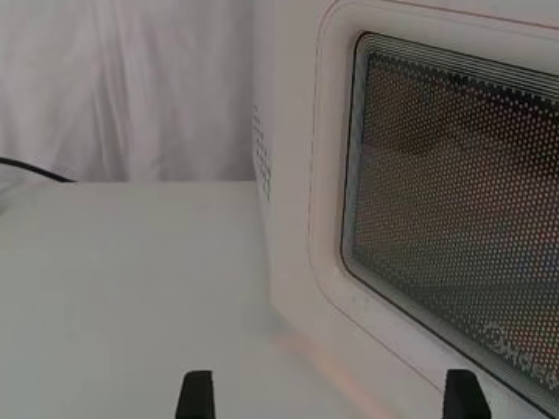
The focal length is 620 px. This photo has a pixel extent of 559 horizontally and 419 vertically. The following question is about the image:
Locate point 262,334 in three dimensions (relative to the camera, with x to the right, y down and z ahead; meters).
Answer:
(-0.011, 0.079, 0.400)

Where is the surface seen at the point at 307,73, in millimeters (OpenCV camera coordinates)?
(15, -72, 325)

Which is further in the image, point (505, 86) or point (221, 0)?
point (221, 0)

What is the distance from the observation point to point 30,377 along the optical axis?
0.356 meters

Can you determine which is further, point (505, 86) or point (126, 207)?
point (126, 207)

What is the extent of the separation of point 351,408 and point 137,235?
0.255 m

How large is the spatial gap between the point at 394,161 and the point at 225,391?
16.4 centimetres

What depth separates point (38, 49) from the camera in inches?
25.04

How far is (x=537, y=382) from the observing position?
23.6 cm

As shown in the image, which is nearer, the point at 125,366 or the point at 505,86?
the point at 505,86

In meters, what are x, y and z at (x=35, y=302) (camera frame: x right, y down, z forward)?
(-0.166, 0.063, 0.426)

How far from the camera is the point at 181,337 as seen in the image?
0.395 metres

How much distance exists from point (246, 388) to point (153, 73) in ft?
1.318

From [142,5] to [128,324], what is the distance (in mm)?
360

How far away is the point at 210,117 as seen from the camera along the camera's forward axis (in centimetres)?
67.1

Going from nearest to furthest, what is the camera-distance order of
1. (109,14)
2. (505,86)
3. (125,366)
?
(505,86) < (125,366) < (109,14)

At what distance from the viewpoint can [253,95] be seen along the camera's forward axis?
2.178 ft

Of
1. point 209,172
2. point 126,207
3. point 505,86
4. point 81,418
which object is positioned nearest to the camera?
point 505,86

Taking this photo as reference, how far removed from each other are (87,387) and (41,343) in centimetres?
5.5

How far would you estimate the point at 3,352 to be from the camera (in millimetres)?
376

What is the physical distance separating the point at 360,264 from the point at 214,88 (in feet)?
1.281

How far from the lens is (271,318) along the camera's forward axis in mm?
418

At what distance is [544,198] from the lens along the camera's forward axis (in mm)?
218
